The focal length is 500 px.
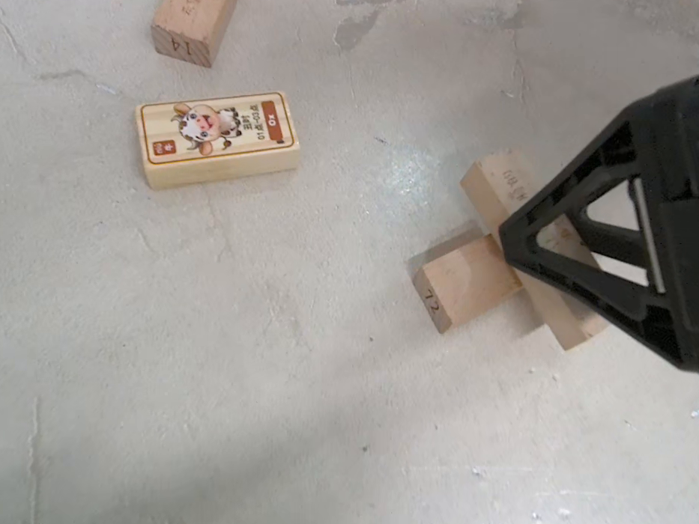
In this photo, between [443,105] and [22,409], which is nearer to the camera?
[22,409]

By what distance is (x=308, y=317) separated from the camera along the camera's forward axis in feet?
0.648

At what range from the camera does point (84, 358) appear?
17.9 centimetres

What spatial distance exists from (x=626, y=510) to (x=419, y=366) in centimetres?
9.6

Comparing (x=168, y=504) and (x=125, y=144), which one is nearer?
(x=168, y=504)

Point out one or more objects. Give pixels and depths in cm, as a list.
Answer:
- tower (469, 275): 19.8 cm

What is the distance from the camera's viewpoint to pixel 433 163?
235 millimetres

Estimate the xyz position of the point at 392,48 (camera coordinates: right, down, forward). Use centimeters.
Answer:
(2.3, -10.3, 25.9)

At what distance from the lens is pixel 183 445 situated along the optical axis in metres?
0.174

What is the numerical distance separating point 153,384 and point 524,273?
139mm

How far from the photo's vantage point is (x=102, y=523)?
0.162 m

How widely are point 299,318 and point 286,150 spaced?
2.53 inches

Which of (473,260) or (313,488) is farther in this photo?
(473,260)

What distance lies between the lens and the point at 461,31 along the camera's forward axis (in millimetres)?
272

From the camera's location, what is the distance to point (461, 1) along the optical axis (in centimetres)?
28.1

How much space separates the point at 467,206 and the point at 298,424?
0.117 meters

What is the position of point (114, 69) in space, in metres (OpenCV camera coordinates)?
(-0.101, -0.078, 0.226)

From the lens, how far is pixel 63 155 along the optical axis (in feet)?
0.679
